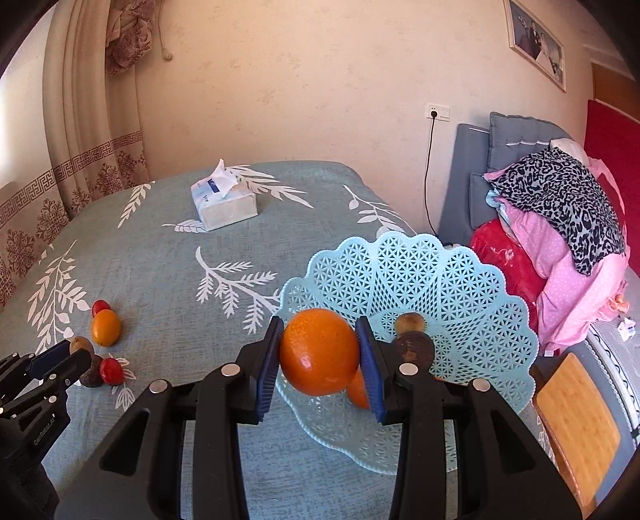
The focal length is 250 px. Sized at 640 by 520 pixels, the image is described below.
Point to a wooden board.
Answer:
(576,424)

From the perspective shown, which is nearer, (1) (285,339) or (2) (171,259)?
(1) (285,339)

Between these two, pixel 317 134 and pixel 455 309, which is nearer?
pixel 455 309

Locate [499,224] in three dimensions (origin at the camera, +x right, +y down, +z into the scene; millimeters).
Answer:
(1001, -209, 1068)

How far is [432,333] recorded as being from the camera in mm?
209

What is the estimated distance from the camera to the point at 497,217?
1096 mm

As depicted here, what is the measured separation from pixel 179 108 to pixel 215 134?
0.231m

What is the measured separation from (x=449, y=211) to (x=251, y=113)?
4.194 ft

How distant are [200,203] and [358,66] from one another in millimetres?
1062

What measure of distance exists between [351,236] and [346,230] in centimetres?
1.6

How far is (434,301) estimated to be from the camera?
0.228 m

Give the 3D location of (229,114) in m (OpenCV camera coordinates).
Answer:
(-0.394, -0.664, 0.907)

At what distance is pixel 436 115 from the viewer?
1.078 metres

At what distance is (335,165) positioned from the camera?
0.545 m

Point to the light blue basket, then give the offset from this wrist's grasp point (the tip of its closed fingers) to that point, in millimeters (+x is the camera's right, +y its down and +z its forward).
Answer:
(459, 280), offset (142, -19, 89)

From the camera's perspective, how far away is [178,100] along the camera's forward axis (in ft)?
2.615

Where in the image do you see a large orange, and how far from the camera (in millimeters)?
(319,351), 94 millimeters

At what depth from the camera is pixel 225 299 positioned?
9.98 inches

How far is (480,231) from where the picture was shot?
3.809 feet
